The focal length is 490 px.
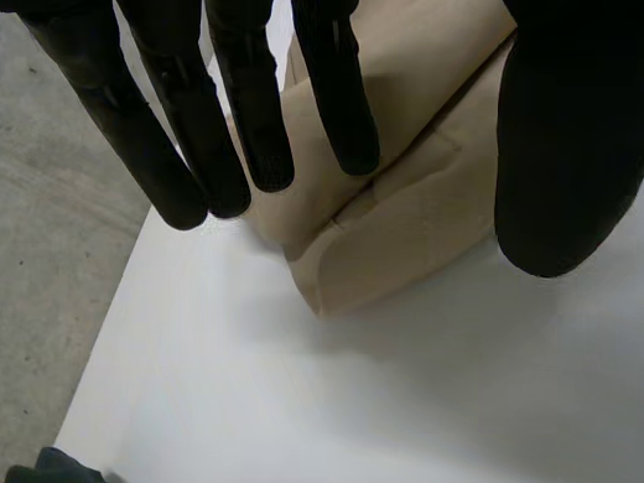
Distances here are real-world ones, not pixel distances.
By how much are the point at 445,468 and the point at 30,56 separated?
527 millimetres

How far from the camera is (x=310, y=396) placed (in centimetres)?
18.8

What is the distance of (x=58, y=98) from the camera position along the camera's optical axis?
486 mm

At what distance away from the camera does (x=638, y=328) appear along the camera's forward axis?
0.381 feet

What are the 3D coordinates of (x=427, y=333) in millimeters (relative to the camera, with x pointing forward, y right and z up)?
(160, 35, -31)

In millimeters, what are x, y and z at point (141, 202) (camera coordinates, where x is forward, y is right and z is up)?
(523, -194, 42)

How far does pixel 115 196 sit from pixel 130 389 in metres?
0.243

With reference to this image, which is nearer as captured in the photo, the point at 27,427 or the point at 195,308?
the point at 195,308

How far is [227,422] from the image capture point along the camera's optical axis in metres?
0.222

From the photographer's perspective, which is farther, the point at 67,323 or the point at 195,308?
the point at 67,323

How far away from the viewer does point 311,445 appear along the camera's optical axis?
175mm

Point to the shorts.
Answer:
(393,229)

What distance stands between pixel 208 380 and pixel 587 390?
188mm

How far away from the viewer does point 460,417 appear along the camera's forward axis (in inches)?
5.41

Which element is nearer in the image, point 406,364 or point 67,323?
point 406,364

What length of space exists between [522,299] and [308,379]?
9.1cm

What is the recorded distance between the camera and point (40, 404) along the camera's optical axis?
429 mm

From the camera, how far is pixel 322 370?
0.621 ft
